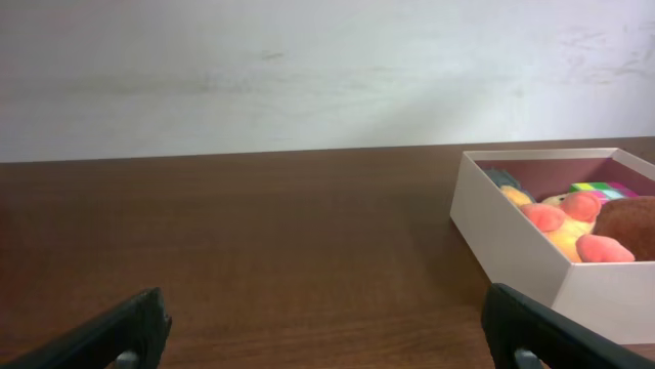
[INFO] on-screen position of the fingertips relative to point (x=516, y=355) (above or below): above
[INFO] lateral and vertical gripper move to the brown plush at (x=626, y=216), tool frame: 0.266 m right, then 0.082 m down
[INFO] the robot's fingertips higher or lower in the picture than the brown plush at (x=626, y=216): lower
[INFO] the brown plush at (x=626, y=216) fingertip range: 0.333 m
